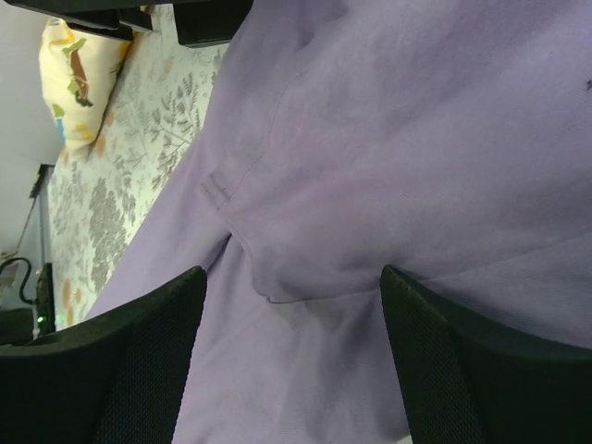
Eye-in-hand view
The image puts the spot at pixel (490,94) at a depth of 5 inches.
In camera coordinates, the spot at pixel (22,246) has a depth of 29 inches.
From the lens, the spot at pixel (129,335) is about 3 inches away.
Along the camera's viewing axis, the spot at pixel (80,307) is 17 inches out.
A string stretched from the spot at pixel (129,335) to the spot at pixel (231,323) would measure 5 inches.
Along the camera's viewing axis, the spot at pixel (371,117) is 6 inches out.
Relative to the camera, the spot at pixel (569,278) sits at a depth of 4 inches.
